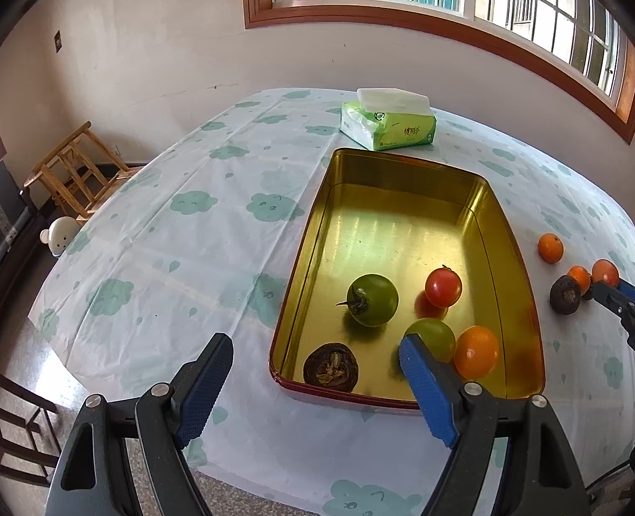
nearest pick (the dark brown fruit at [331, 367], the tin at [402, 168]): the dark brown fruit
the green tissue pack at [388, 126] minus the red tomato at [443, 288] depth: 15.0 centimetres
d(the tin at [402, 168], the green tissue pack at [388, 126]): 11.3 centimetres
line length the red tomato at [443, 288] to pixel [378, 259]: 6.7 centimetres
farther object (pixel [315, 479] | pixel [481, 171]): pixel [481, 171]
farther from lens, pixel [378, 259] or pixel [290, 370]: pixel [378, 259]
